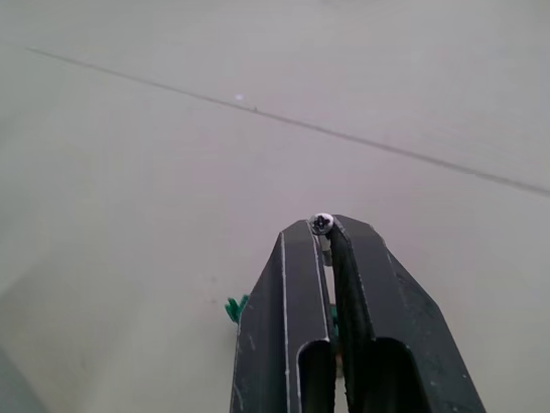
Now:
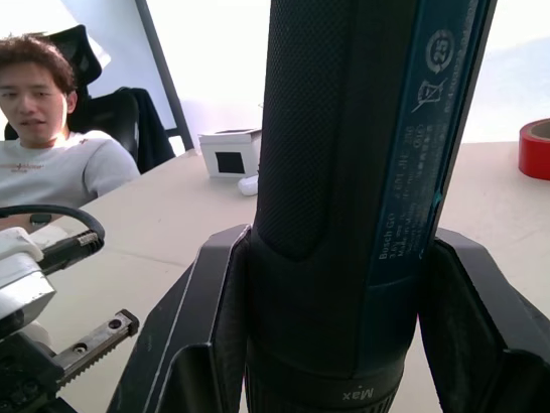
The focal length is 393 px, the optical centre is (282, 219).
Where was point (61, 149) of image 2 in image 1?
out of view
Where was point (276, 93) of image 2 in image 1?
moved
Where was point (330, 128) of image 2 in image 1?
moved
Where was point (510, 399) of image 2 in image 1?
on the gripper
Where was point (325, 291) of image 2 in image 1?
moved
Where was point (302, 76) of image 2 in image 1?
moved
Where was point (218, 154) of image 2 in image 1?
out of view
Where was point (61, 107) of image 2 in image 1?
out of view
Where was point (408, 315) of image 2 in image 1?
on the gripper
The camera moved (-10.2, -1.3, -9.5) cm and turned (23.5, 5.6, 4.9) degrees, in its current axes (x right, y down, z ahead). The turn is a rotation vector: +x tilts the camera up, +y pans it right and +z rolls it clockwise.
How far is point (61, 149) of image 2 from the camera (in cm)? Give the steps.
In image 1: out of view, so can't triangulate
Estimated depth ≈ 101.1 cm
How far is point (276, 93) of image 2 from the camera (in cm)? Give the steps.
In image 1: it moved, so can't triangulate
Estimated depth ≈ 6.5 cm
